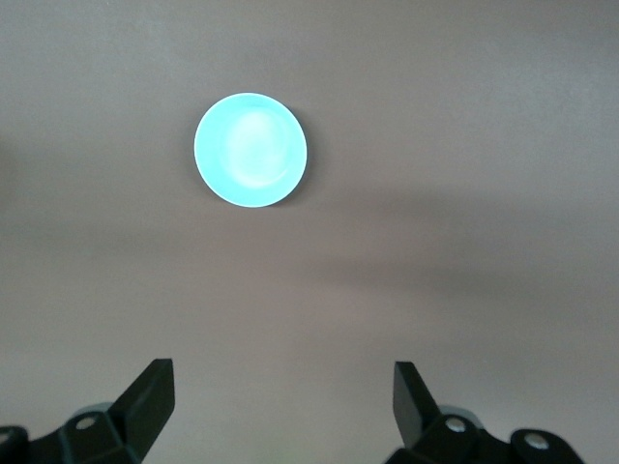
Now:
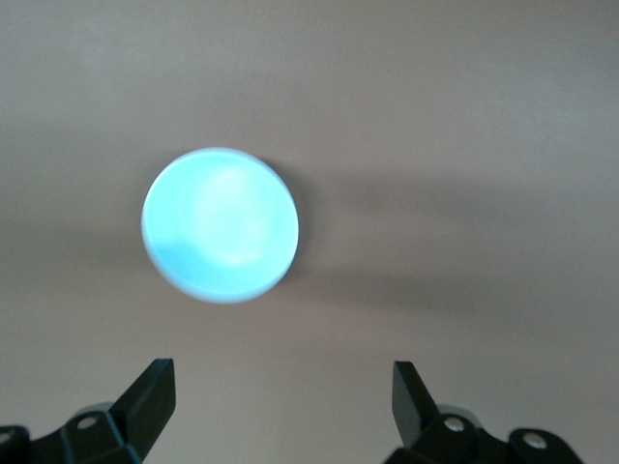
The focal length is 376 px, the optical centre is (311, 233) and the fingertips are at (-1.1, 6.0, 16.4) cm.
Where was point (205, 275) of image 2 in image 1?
[231, 189]
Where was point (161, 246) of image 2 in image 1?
[203, 166]
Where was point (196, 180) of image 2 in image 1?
[233, 118]
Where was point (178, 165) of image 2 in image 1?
[222, 104]
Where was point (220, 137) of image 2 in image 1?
[252, 88]
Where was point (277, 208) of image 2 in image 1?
[290, 144]
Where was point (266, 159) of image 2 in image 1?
[286, 105]
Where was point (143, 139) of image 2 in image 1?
[193, 88]
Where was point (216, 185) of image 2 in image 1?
[247, 123]
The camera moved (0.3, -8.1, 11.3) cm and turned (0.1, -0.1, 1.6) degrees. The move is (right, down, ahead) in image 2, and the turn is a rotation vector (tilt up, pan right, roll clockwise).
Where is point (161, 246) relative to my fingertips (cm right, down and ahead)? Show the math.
Match in image 1: (203, 166)
Lens distortion: small
Corrected for the turn = (203, 166) rotated by (-0.1, 0.1, -1.6) degrees = (202, 170)
Disparity in y = 170 - 246 = -76 px
Pixels from centre = 170 - 233 = -63 px
Depth = (focal length * move down - pixels from centre * move ahead) / disparity = (376 * (-8.1) - (-63) * 11.3) / (-76) = (-3045.6 - (-711.9)) / (-76) = -2333.7 / (-76) = 30.7 cm
Right of the camera ≈ -12.5 cm
Down from the camera ≈ 1.1 cm
From the fingertips = (right, down, depth) - fingertips = (-12.5, 1.1, 30.7) - (-1.1, 6.0, 16.4) = (-11.4, -4.9, 14.3) cm
Would closing now pinch that exact spot? no
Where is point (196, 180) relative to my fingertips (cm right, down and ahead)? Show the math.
Match in image 1: (233, 118)
Lens distortion: small
Corrected for the turn = (233, 118) rotated by (-0.1, 0.1, -1.6) degrees = (231, 121)
Disparity in y = 121 - 180 = -59 px
Pixels from centre = 121 - 233 = -112 px
Depth = (focal length * move down - pixels from centre * move ahead) / disparity = (376 * (-8.1) - (-112) * 11.3) / (-59) = (-3045.6 - (-1265.6)) / (-59) = -1780 / (-59) = 30.2 cm
Right of the camera = (x - centre x) * depth / focal length = (196 - 311) * 30.2 / 376 = -9.2 cm
Down from the camera = (y - centre y) * depth / focal length = (180 - 233) * 30.2 / 376 = -4.3 cm
From the fingertips = (right, down, depth) - fingertips = (-9.2, -4.3, 30.2) - (-1.1, 6.0, 16.4) = (-8.1, -10.3, 13.8) cm
Would closing now pinch that exact spot? no
